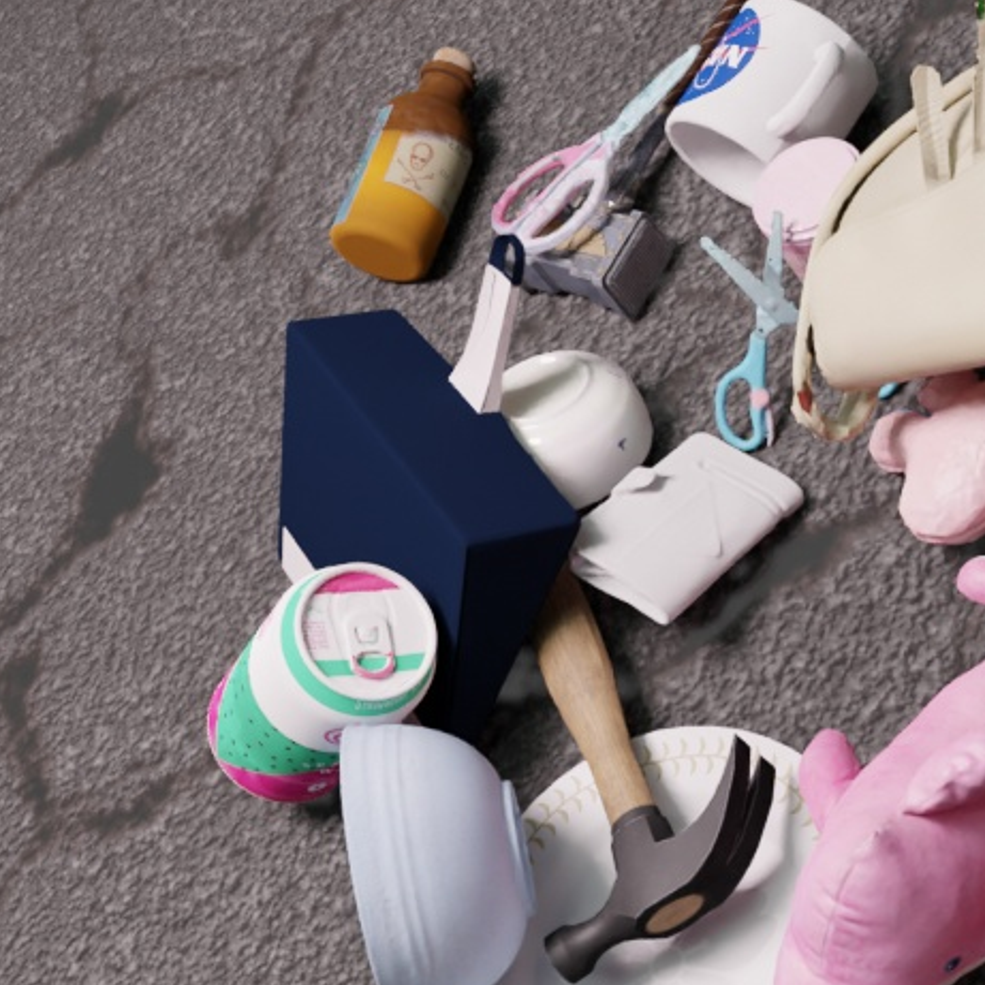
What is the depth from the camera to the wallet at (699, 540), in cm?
104.3
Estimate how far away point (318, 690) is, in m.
1.005
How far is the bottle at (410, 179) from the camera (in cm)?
128.5
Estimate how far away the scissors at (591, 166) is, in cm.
118.6
